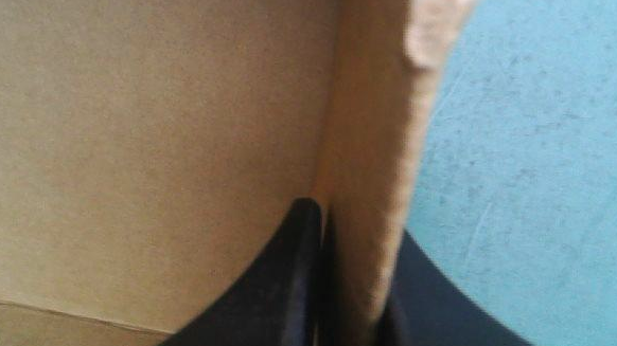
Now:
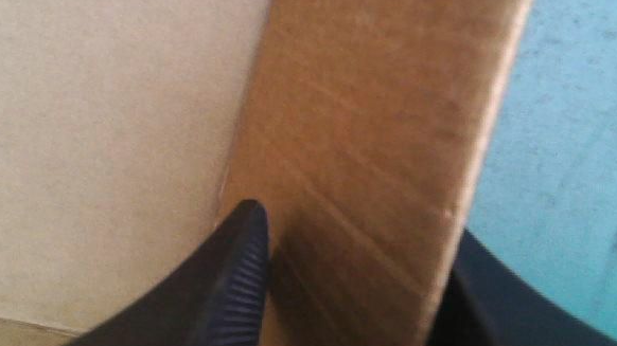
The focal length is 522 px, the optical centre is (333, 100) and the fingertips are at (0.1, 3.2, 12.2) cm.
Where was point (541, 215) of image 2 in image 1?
[565, 265]
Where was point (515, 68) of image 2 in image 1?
[540, 136]
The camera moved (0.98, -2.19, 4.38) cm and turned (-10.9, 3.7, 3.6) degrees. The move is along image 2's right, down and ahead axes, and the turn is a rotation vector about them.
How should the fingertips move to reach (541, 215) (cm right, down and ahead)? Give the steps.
Match in image 1: (565, 265)
Lens distortion: small
Corrected for the turn = (565, 265) rotated by (10.9, -3.7, -3.6) degrees = (524, 145)
Shift in y = 145 - 215 = -70 px
Pixels from centre = 145 - 100 = 45 px
Depth = (focal length * move down - pixels from centre * move ahead) / shift = (522 * (-2.19) - 45 * 4.38) / (-70) = (-1143.18 - 197.1) / (-70) = -1340.28 / (-70) = 19.1 cm
Right of the camera = (x - centre x) * depth / focal length = (541 - 333) * 19.1 / 522 = 7.6 cm
Down from the camera = (y - centre y) * depth / focal length = (215 - 100) * 19.1 / 522 = 4.2 cm
Offset = (right, down, depth) - fingertips = (7.6, 4.2, 19.1) - (0.1, 3.2, 12.2) = (7.5, 1.0, 6.9) cm
Would closing now pinch that exact spot? no
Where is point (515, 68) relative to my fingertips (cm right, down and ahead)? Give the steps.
Match in image 1: (540, 136)
Lens distortion: small
Corrected for the turn = (540, 136) rotated by (10.9, -3.7, -3.6) degrees = (502, 25)
Shift in y = 25 - 68 = -43 px
Pixels from centre = 25 - 100 = -75 px
Depth = (focal length * move down - pixels from centre * move ahead) / shift = (522 * (-2.19) - (-75) * 4.38) / (-43) = (-1143.18 - (-328.5)) / (-43) = -814.68 / (-43) = 18.9 cm
Right of the camera = (x - centre x) * depth / focal length = (515 - 333) * 18.9 / 522 = 6.6 cm
Down from the camera = (y - centre y) * depth / focal length = (68 - 100) * 18.9 / 522 = -1.2 cm
Offset = (right, down, depth) - fingertips = (6.6, -1.2, 18.9) - (0.1, 3.2, 12.2) = (6.5, -4.4, 6.7) cm
Would closing now pinch that exact spot? no
